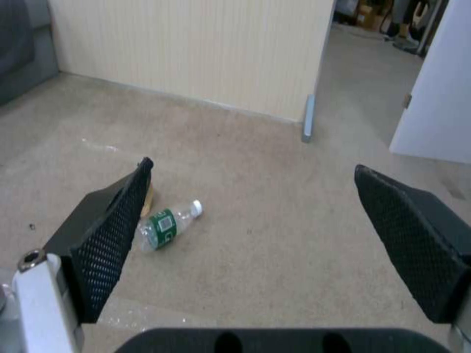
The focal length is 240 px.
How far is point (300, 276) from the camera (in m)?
0.58
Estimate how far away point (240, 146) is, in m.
0.94
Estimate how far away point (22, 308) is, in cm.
5.7
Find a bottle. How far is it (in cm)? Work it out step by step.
Pixel: (156, 231)
Edge pixels: (140, 239), (202, 207)
Apparent size = sqrt((202 - 140)^2 + (239 - 207)^2) = 70 px
True size ≈ 17.1 cm
Depth = focal length * true size / apparent size = 240 * 17.1 / 70 = 58.6 cm
